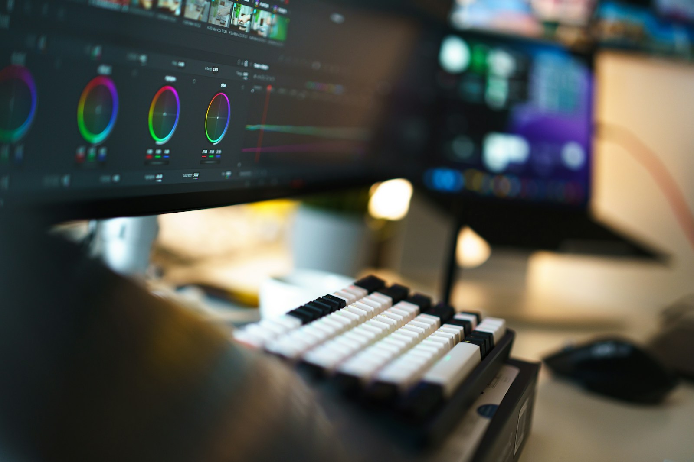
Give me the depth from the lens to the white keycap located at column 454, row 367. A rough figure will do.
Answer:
about 52 centimeters
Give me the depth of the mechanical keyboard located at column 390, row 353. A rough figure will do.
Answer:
about 51 centimeters
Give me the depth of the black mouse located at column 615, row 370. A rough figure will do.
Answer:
about 77 centimeters
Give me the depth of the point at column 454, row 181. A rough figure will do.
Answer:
about 104 centimeters
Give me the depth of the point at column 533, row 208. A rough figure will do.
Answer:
about 106 centimeters
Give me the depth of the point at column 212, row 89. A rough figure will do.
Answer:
about 59 centimeters
